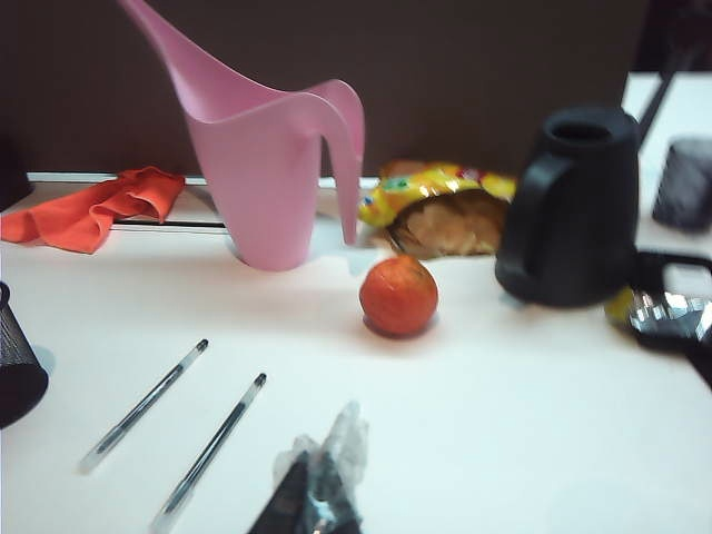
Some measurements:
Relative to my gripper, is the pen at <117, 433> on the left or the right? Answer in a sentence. Measured against the claw, the pen at <117, 433> lies left.
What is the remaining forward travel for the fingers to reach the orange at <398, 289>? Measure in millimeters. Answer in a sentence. For the fingertips to be even with the orange at <398, 289>, the arm must advance 311mm.
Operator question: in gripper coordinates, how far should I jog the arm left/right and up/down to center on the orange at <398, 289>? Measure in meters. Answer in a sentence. The alignment correction needed for the orange at <398, 289> in the gripper's own frame is 0.035m to the right and 0.172m down.
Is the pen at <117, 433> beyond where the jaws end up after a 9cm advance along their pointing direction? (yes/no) Yes
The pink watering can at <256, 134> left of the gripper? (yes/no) Yes
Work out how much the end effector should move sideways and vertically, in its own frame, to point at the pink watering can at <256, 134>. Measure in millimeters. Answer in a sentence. The in-plane displacement from the gripper axis to the pink watering can at <256, 134> amounts to 98mm to the left and 61mm down.
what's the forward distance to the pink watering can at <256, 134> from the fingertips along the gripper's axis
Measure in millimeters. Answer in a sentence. Moving straight along its axis, the tool tip reaches the level of the pink watering can at <256, 134> after 402mm.
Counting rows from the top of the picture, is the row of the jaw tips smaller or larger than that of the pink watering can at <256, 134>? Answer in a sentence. The row number is larger for the jaw tips.
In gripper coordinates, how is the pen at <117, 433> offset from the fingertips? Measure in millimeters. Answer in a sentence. In the end effector's own frame, reaching the pen at <117, 433> takes a move of 190mm to the left, 243mm down and 208mm forward.
